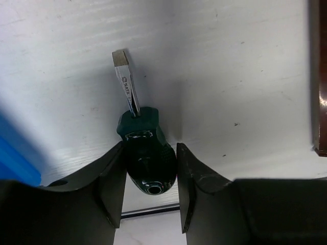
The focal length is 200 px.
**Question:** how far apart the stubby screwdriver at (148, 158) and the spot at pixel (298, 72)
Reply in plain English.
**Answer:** The Euclidean distance from the stubby screwdriver at (148, 158) to the spot at pixel (298, 72) measures 105 millimeters.

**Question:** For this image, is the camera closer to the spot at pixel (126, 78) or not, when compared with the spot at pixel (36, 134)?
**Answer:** Yep.

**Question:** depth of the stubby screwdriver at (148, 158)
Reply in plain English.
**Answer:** The scene depth at the stubby screwdriver at (148, 158) is 122 millimeters.

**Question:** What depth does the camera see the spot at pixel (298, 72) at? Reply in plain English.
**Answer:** The z-distance from the camera to the spot at pixel (298, 72) is 120 millimeters.

